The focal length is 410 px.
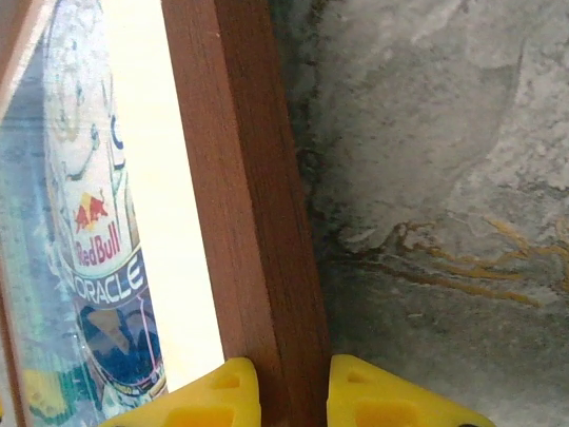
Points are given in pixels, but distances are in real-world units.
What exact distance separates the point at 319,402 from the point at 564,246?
0.061 meters

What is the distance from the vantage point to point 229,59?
0.089 metres

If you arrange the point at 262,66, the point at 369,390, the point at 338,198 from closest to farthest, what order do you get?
the point at 369,390, the point at 262,66, the point at 338,198

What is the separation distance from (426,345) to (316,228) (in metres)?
0.046

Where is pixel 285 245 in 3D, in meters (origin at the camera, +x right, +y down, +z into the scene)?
(0.000, 0.007, 0.089)

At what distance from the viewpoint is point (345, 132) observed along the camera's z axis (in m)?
0.118

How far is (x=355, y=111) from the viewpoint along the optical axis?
0.115m

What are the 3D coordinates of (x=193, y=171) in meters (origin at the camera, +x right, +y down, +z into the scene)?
(-0.022, -0.010, 0.099)

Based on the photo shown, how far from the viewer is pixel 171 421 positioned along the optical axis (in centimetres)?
6.8

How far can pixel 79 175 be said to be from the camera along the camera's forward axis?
19.3cm

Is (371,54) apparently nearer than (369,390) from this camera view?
No

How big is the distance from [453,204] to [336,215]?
0.116ft

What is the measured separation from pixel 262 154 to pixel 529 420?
0.085 meters

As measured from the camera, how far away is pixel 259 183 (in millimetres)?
88

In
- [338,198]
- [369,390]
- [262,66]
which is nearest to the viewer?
[369,390]

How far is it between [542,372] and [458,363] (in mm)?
19

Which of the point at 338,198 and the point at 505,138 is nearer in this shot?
the point at 505,138

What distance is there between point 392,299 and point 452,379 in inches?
0.97

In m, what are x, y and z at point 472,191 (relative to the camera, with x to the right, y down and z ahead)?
(0.044, -0.005, 0.095)

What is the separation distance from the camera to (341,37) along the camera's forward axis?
116 millimetres

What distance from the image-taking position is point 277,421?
0.085m

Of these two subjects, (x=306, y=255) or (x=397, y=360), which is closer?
(x=306, y=255)

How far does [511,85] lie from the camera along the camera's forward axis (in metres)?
0.088
